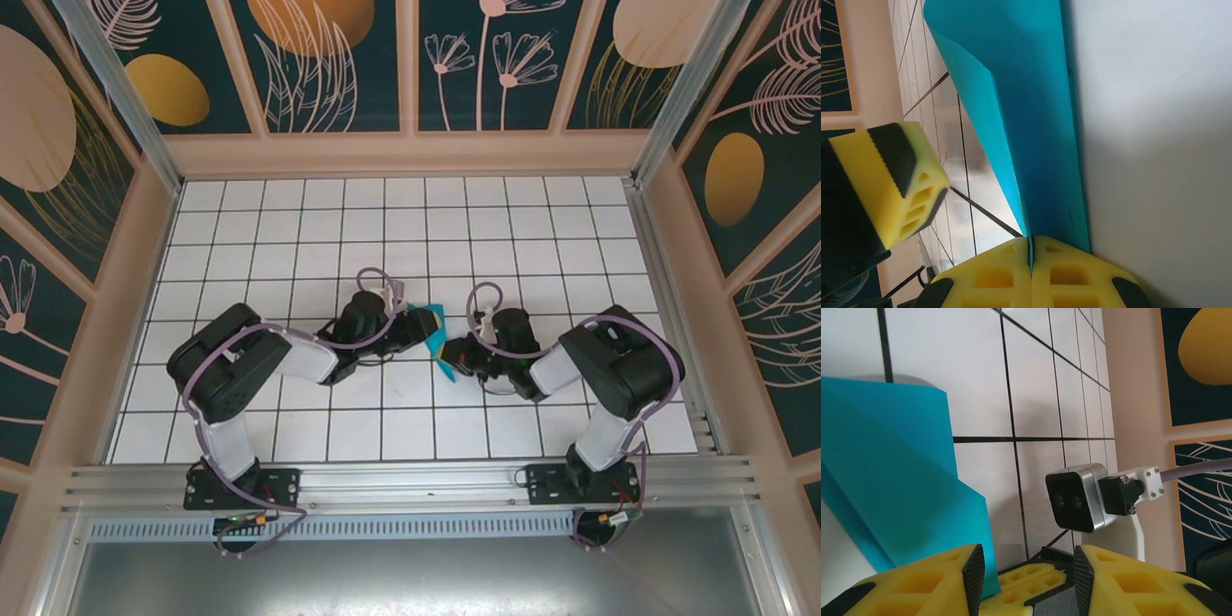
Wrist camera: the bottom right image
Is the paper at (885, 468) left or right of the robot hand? left
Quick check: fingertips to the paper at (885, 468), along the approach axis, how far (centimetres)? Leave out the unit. 2
